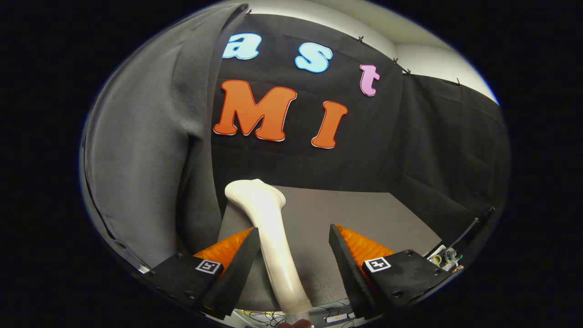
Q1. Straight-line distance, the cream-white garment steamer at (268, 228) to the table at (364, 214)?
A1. About 25.9 cm apart.

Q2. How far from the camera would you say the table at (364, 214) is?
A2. Depth: 32.8 cm.

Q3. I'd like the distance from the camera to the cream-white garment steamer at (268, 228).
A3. Somewhere near 17.5 cm.

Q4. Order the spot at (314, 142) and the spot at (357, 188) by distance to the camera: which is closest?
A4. That's the spot at (314, 142).

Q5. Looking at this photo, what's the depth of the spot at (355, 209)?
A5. It's 34.5 cm away.

